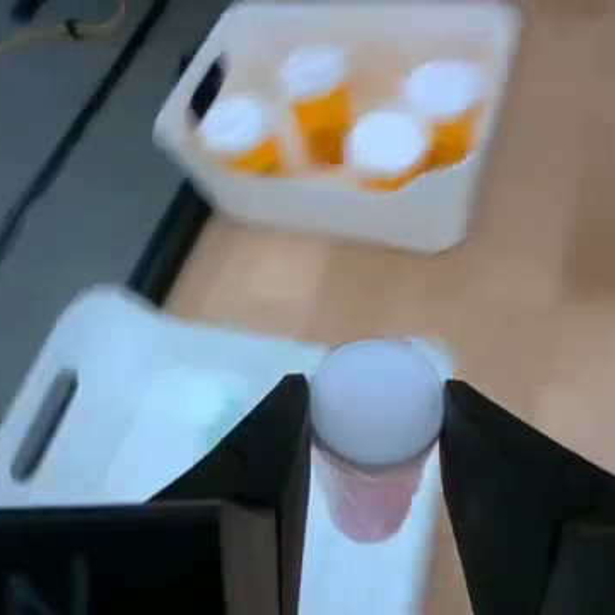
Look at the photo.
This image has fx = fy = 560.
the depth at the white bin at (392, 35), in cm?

35.7 centimetres

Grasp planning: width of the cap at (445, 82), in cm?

4.2 centimetres

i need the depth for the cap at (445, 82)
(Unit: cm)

31.7 centimetres

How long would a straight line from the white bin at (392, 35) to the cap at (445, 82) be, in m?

0.068 metres

